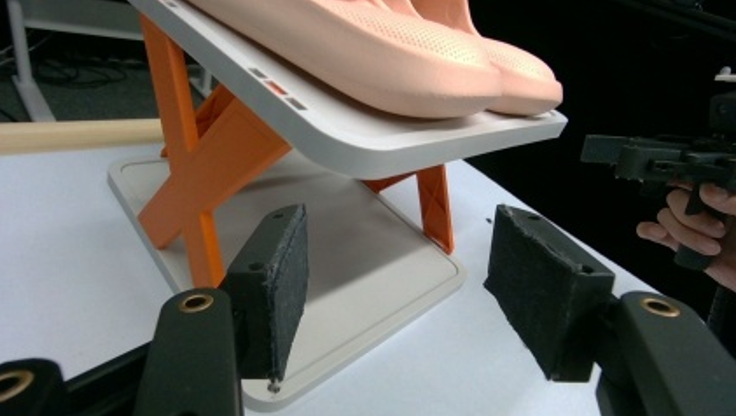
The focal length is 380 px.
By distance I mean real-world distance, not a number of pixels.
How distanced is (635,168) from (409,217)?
22.5cm

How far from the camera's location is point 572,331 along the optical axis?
0.075 metres

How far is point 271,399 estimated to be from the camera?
0.214m

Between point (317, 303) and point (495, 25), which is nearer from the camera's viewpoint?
point (317, 303)

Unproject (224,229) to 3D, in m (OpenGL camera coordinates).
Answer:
(-0.117, -0.018, -0.310)

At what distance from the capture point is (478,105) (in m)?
0.162

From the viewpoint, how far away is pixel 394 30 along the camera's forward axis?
0.499 feet

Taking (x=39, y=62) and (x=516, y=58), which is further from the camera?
(x=39, y=62)

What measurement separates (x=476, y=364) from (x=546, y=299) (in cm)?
24.7

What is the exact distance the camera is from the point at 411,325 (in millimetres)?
308

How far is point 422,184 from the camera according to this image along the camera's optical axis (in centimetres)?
38.8

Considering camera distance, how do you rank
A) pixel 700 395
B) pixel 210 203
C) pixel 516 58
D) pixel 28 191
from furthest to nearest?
pixel 28 191, pixel 516 58, pixel 210 203, pixel 700 395

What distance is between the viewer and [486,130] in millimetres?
187

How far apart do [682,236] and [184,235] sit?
39.7 centimetres

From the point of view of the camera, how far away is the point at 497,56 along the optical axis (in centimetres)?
21.8

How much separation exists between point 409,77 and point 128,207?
25.6cm

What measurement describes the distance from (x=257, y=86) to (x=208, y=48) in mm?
39

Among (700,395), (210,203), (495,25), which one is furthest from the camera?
(495,25)

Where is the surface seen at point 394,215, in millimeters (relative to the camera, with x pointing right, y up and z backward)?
(28, -9, -412)

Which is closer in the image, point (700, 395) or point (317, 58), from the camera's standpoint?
point (700, 395)

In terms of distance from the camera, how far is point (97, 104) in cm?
159.2

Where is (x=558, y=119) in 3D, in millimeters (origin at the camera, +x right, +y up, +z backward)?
(138, 64, -274)

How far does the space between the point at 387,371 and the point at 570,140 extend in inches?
45.14
